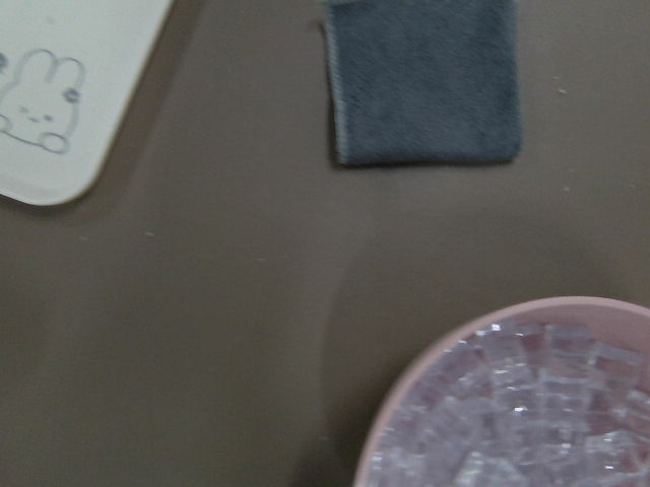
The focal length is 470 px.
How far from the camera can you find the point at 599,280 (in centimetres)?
31.4

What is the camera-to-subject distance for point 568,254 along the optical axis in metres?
0.315

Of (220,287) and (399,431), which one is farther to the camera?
(220,287)

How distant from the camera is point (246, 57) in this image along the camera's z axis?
0.316 m

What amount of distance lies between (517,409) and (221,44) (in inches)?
11.54

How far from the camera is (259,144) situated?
1.025ft

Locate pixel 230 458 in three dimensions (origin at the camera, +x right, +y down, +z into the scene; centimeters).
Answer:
(-6.1, 13.7, 29.7)

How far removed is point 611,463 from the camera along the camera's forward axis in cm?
26.2

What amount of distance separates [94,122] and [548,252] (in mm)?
312

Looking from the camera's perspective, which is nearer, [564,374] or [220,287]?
[564,374]

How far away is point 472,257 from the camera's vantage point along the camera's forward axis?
1.024 feet

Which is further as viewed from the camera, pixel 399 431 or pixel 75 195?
pixel 75 195

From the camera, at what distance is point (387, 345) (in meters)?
0.306

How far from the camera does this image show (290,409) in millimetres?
300

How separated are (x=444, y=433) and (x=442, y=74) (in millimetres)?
223

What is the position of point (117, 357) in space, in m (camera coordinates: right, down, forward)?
(-0.133, 0.074, 0.298)

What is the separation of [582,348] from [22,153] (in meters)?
0.361

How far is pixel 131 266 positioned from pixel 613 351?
0.291 metres

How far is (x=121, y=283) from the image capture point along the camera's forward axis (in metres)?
0.302

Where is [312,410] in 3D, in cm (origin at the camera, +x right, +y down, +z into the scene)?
(-0.9, 10.8, 30.1)

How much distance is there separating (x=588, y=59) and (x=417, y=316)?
215 mm
